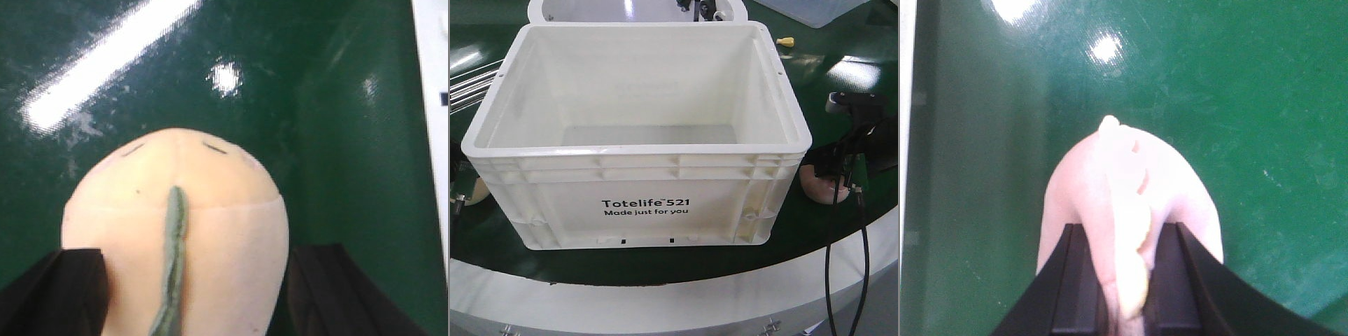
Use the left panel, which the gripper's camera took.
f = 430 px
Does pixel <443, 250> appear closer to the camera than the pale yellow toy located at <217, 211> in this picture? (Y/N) N
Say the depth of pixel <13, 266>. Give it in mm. About 187 mm.
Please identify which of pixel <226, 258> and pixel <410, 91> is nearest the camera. Pixel <226, 258>, by the look of it.
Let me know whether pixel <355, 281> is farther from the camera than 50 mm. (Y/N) Y
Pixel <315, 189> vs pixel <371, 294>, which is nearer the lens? Looks like pixel <371, 294>.
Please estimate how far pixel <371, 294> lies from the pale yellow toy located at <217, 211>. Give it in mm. About 47 mm.
